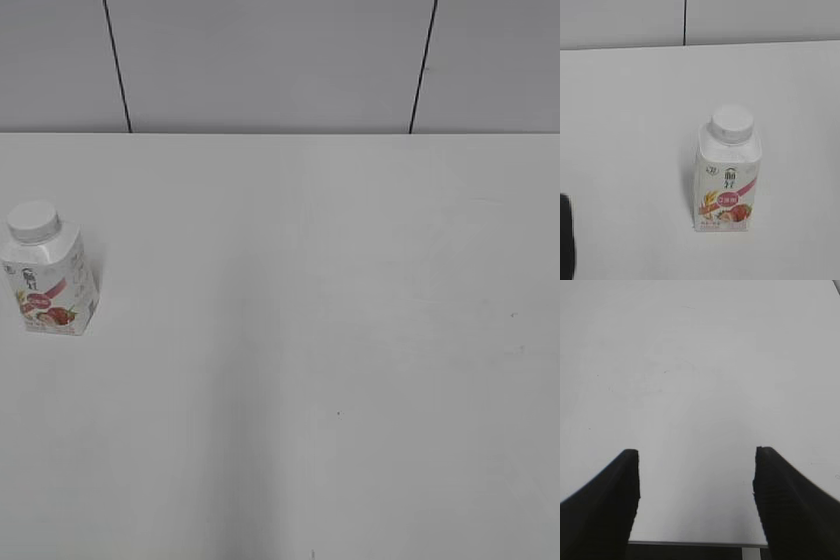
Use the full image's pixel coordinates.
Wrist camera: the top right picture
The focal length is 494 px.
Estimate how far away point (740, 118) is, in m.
0.446
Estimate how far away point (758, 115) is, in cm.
64.2
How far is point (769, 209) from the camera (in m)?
0.516
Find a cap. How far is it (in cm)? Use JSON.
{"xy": [732, 121], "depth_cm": 44.3}
